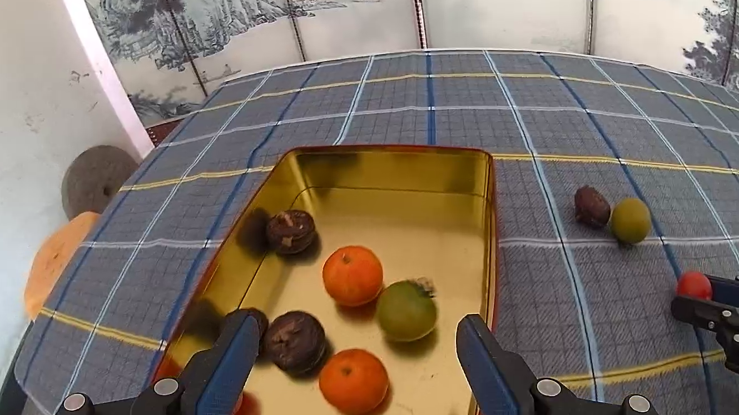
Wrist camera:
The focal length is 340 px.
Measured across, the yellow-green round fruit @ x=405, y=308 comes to 34 millimetres.
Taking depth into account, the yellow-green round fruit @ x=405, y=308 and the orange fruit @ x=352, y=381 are 51 millimetres apart.
